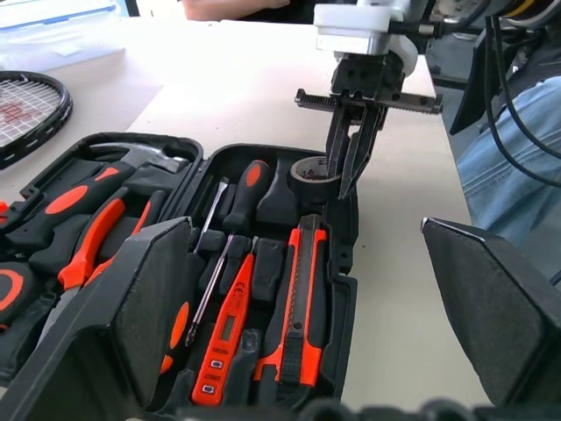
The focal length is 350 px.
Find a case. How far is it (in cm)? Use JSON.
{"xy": [96, 367], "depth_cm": 6.0}
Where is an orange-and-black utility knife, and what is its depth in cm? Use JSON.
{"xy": [294, 335], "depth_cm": 21.4}
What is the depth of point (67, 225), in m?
0.276
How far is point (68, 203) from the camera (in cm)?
28.5
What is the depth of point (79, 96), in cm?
50.2
